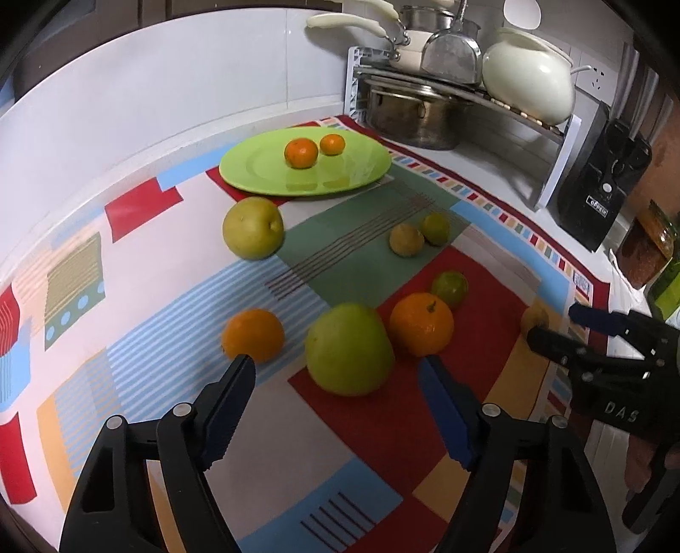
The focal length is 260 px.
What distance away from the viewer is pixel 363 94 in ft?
1.349

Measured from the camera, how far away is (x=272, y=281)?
19.5cm

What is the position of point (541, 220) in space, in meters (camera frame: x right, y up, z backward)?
(0.301, 0.099, -0.288)

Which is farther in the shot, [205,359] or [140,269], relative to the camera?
[140,269]

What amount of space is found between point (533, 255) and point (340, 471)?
28.5cm

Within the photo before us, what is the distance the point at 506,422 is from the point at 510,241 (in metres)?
0.250

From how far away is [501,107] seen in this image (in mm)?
240

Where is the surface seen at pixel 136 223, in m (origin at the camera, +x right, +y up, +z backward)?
(-0.241, 0.078, -0.238)

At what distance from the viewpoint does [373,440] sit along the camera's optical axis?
0.127 metres

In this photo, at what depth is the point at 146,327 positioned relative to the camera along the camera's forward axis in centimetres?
16.1

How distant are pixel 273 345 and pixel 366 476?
92mm

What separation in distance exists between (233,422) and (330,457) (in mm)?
68

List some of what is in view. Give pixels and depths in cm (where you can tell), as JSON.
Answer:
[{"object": "larger orange", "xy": [422, 324], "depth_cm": 14.1}, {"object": "green apple", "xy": [348, 349], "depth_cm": 11.8}, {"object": "green plate", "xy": [255, 170], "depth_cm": 29.4}, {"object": "white tiled wall", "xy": [170, 86]}, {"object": "yellow pear-like fruit", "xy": [253, 233], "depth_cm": 17.8}]

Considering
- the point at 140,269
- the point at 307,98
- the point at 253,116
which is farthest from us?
the point at 307,98

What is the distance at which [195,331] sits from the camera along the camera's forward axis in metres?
0.164

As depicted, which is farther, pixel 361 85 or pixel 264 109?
pixel 361 85

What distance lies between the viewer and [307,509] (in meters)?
0.100

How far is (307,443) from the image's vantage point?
0.410ft
